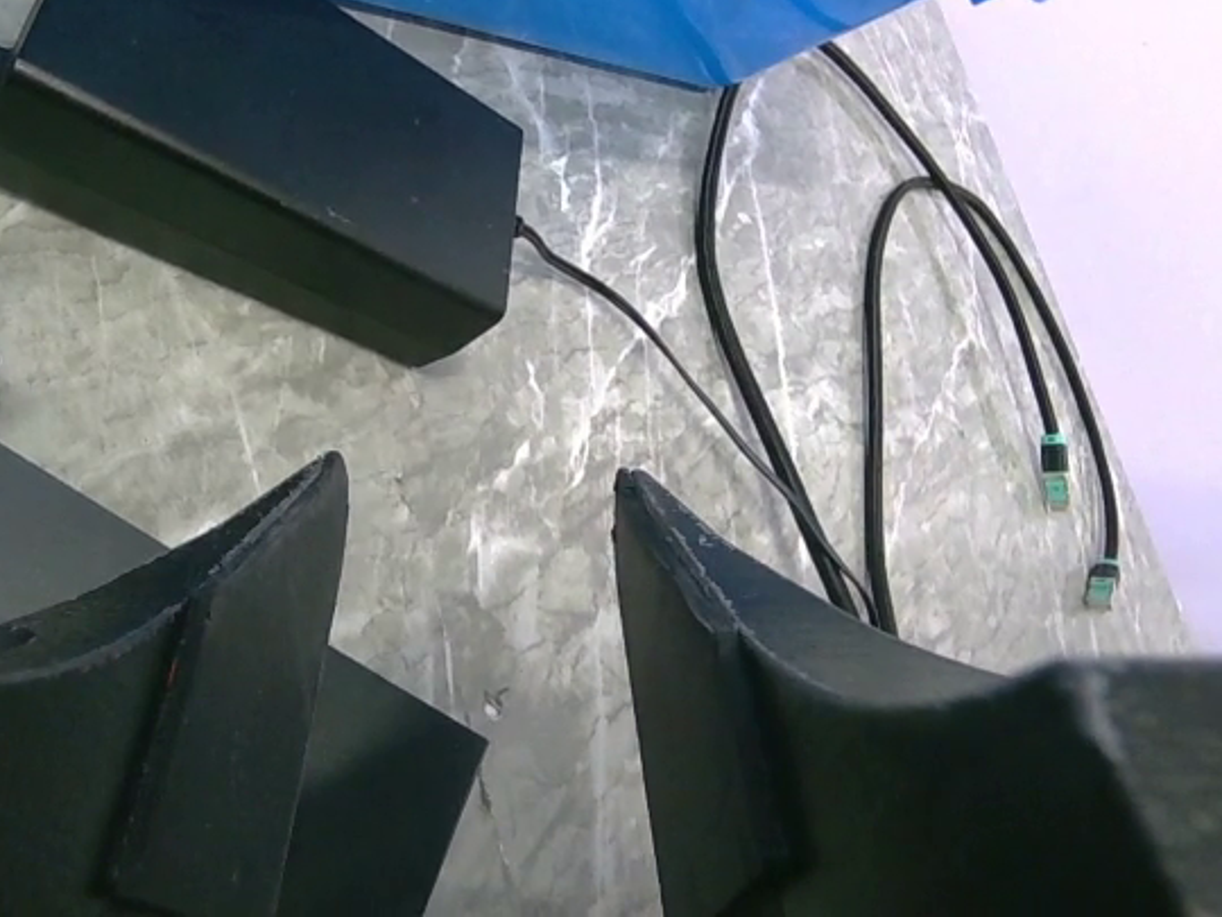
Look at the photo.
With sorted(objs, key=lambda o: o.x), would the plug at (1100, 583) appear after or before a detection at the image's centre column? After
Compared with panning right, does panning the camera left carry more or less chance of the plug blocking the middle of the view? Less
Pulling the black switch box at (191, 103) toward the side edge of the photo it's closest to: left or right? Left
